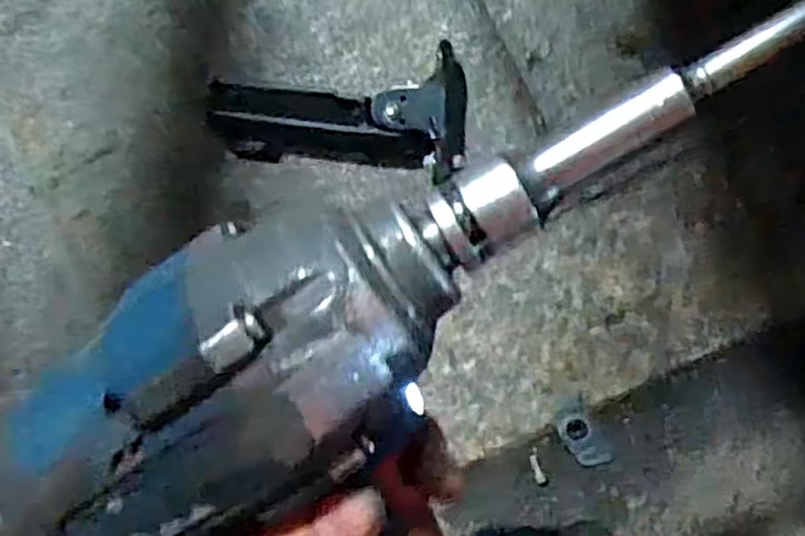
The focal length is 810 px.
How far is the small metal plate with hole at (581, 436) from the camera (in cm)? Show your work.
Edges: (565, 414), (601, 464)
Physical size ≈ 3.7 cm
Size in the image = √((601 - 565)² + (464 - 414)²) = 62 px
Distance = focal length × physical size / size in the image = 810 × 3.7 / 62 = 48.3 cm
